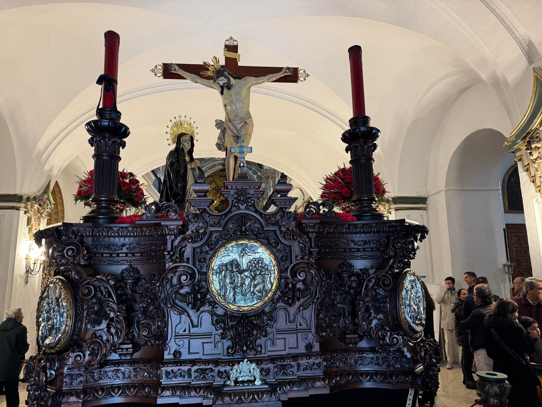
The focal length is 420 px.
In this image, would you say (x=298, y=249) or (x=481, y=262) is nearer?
(x=298, y=249)

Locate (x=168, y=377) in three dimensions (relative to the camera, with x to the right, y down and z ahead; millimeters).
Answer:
(-462, 785, 1875)

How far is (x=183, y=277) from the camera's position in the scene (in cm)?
195

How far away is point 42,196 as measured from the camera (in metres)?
7.79

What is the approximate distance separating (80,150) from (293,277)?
7565mm

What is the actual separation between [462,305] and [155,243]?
16.5 feet

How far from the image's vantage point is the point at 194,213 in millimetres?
2072

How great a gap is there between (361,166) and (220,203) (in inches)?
52.0

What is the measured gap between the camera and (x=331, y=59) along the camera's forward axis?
6957mm

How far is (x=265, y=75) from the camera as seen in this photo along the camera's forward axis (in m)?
3.78

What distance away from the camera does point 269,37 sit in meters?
6.66

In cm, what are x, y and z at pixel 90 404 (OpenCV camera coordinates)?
(-81, 90, 186)

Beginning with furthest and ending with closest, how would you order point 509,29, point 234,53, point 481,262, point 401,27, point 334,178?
point 481,262
point 401,27
point 509,29
point 234,53
point 334,178

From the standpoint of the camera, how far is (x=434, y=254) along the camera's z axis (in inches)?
301

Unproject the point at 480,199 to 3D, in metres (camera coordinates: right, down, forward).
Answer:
(3.82, -0.08, 7.56)

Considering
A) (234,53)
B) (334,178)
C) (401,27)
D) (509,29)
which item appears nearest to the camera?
(334,178)

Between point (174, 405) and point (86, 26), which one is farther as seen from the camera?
point (86, 26)

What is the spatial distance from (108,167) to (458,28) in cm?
467

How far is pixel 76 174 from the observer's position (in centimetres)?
1032

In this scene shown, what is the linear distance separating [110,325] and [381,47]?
5.93 meters

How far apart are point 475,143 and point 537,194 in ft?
8.96

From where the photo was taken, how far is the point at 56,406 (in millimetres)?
1862

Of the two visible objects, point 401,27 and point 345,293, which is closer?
point 345,293
